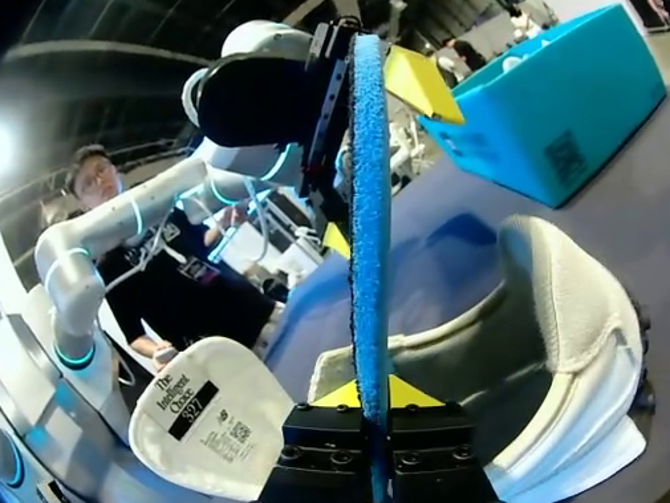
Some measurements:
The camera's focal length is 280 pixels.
From where this photo was taken, how far away is the insole near (369,214), in centimetres? Round it.
That's 6 cm.

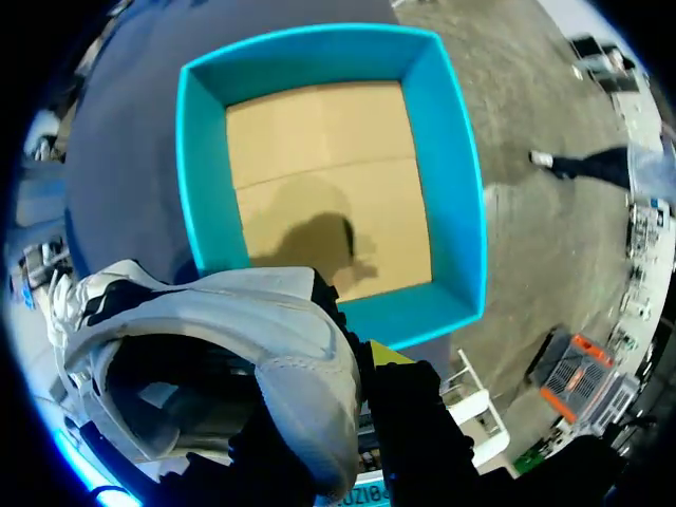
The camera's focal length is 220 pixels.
From where this photo was taken, how far away is the shoebox near (202,158), in centimetres? Round it.
That's 19 cm.

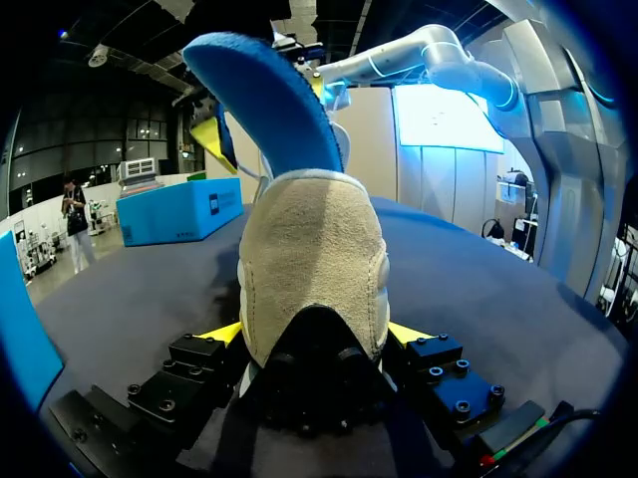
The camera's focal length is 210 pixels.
From where this photo was taken, how far away is the shoe near (314,259), in centimetres? Round it.
That's 7 cm.

